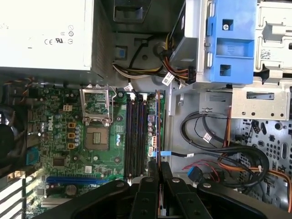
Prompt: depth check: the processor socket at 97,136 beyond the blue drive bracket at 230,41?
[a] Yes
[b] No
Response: a

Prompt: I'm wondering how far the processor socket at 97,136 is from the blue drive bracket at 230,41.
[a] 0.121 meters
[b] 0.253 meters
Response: b

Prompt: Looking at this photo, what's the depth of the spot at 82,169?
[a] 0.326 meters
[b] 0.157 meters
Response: a

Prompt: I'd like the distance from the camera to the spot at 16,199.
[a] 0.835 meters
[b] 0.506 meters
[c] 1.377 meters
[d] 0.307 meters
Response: d

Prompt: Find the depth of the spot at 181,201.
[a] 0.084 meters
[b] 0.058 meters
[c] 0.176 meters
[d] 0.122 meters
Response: a

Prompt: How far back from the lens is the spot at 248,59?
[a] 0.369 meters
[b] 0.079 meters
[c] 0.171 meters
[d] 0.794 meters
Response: c

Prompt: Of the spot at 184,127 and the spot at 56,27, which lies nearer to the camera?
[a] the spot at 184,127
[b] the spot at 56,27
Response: b

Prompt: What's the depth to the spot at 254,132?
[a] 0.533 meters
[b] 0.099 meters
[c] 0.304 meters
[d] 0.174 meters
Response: c

